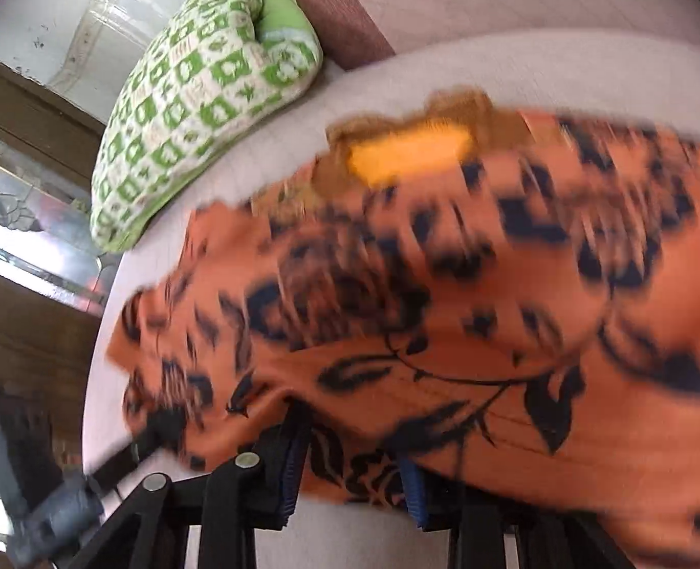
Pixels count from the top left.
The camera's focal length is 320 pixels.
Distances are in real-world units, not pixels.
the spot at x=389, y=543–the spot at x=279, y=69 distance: 39.5 cm.
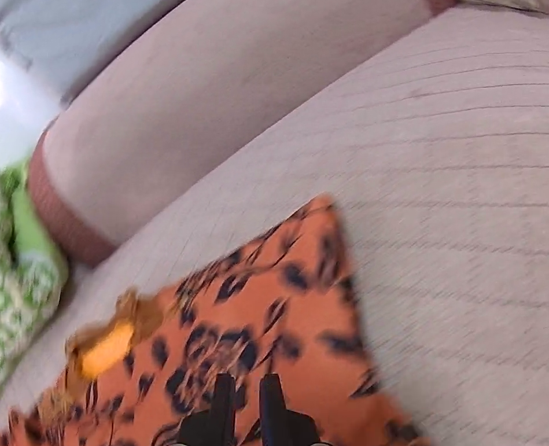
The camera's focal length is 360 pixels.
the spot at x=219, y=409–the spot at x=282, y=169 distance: 29.5 cm.
